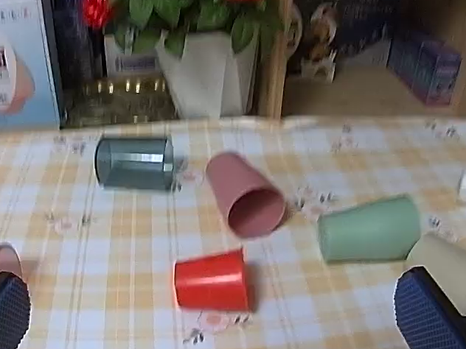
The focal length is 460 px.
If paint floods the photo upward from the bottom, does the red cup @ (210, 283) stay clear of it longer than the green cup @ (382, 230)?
no

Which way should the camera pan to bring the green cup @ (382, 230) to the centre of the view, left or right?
right

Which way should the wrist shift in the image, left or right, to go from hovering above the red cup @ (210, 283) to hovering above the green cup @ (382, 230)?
right

